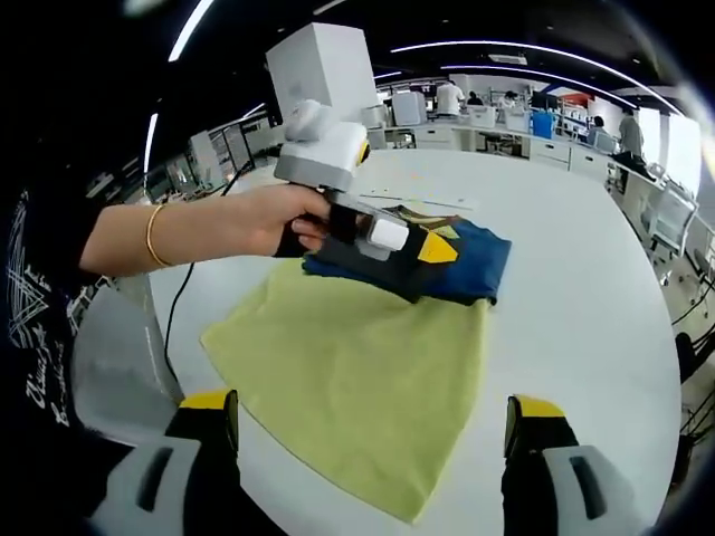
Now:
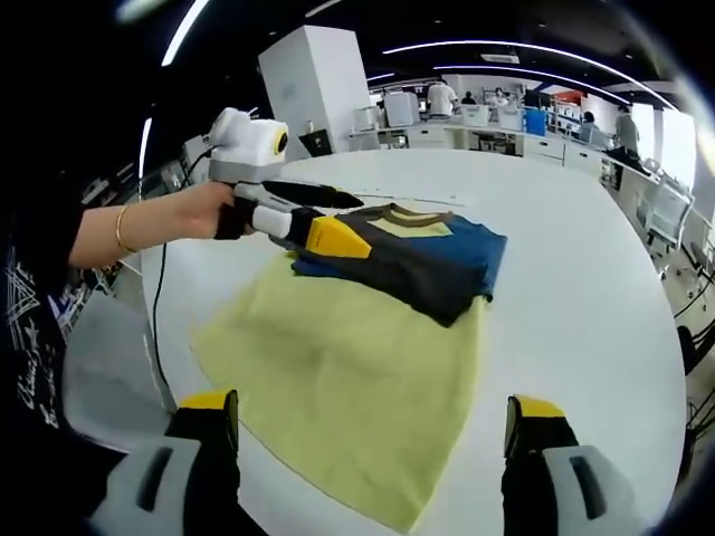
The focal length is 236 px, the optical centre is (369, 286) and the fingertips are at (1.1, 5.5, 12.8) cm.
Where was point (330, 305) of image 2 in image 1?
[339, 304]
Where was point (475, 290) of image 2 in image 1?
[479, 293]
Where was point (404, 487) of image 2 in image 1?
[410, 480]
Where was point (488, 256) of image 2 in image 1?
[493, 260]
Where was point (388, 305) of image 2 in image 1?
[396, 305]
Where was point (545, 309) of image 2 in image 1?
[546, 313]
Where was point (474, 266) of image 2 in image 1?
[479, 269]
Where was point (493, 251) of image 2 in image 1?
[497, 256]
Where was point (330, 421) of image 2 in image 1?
[340, 416]
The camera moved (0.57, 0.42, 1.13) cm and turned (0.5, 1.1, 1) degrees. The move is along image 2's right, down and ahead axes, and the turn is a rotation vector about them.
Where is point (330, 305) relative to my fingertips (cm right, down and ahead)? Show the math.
Match in image 1: (339, 304)
Lens distortion: small
With the camera's turn undone = (339, 304) rotated by (-0.5, -1.1, -1) degrees = (335, 307)
Shift in x = 335 − 330 = 5 px, too small to triangulate
Depth ≈ 28.8 cm
Right of the camera = (x − centre x) × depth ÷ focal length = (330 − 369) × 28.8 ÷ 236 = -4.8 cm
Down from the camera = (y − centre y) × depth ÷ focal length = (305 − 286) × 28.8 ÷ 236 = 2.3 cm
Offset = (right, down, depth) − fingertips = (-4.8, 2.3, 28.8) − (1.1, 5.5, 12.8) = (-5.9, -3.2, 16.0) cm
If I closed now, would that point be between the fingertips? no
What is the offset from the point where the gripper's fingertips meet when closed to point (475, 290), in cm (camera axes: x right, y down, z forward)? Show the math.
Match in image 1: (479, 293)
Lens distortion: small
With the camera's turn undone = (479, 293) rotated by (-0.5, -1.1, -1) degrees = (474, 293)
Shift in y = 293 − 290 = 3 px, too small to triangulate
Depth ≈ 24.1 cm
Right of the camera ≈ 11.6 cm
Down from the camera ≈ 0.5 cm
Offset = (right, down, depth) − fingertips = (11.6, 0.5, 24.1) − (1.1, 5.5, 12.8) = (10.5, -5.0, 11.3) cm
If I closed now, would that point be between the fingertips? no
